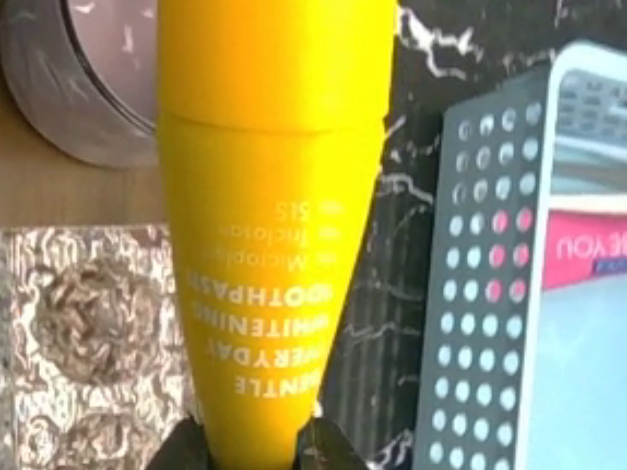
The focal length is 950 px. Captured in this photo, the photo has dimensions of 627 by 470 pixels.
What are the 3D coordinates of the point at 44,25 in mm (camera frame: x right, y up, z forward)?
(-78, 60, 276)

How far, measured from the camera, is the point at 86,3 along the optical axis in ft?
0.867

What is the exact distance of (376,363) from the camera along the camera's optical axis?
0.444 meters

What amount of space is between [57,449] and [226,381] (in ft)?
0.536

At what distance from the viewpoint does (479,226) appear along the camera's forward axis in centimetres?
42.7

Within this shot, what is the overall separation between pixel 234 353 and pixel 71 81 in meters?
0.182

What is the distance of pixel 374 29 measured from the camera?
10.9 centimetres

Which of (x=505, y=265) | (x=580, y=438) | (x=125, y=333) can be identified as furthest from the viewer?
(x=580, y=438)

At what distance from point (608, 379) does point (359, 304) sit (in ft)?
0.535

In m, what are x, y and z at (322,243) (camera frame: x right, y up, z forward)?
(0.001, -0.001, 0.113)

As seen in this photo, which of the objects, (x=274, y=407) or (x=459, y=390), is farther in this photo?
(x=459, y=390)

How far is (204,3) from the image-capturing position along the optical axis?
0.104 metres

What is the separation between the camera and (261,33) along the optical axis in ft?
0.340

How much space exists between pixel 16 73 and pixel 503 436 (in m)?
0.234

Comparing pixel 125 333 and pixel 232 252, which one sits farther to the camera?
pixel 125 333

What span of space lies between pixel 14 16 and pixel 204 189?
231 millimetres

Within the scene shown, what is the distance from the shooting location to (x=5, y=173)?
33.5cm

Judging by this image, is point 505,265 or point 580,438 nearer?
point 505,265

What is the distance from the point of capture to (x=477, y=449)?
1.317 feet

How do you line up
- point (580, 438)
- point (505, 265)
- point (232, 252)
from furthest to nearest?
point (580, 438) → point (505, 265) → point (232, 252)

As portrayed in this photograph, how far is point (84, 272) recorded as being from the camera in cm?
26.8

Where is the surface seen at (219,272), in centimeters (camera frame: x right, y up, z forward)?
(-1.1, -0.5, 11.2)

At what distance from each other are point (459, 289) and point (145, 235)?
193 mm
